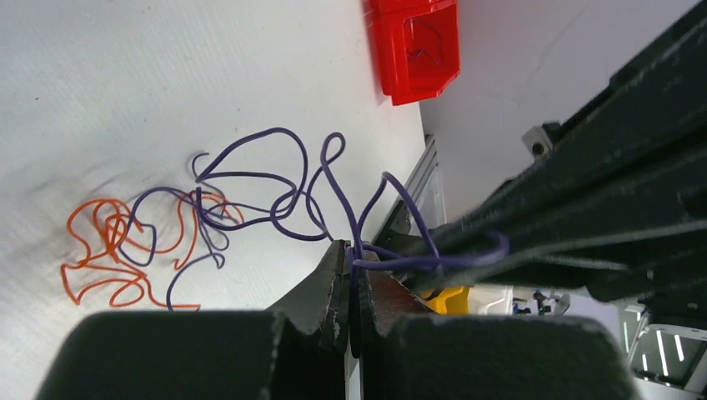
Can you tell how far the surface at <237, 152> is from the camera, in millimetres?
Around 305 mm.
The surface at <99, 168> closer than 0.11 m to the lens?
Nope
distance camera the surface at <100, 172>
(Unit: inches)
Roughly 8.4 in from the viewpoint.
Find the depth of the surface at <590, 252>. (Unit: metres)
Maybe 0.121 m.
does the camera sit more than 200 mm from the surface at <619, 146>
Nope
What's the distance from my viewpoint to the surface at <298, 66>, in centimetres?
It's roughly 36.4 cm from the lens.
